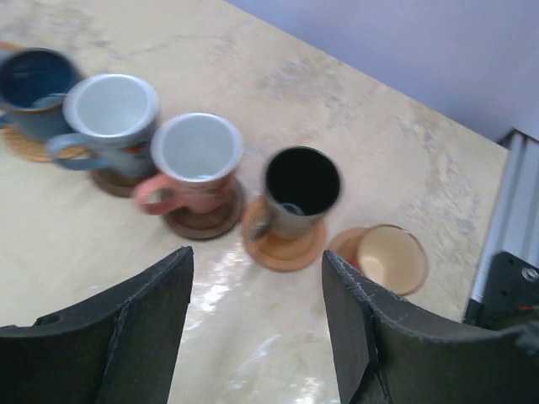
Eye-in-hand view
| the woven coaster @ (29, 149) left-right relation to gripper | left |
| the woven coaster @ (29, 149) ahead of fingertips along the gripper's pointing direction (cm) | 19.3 |
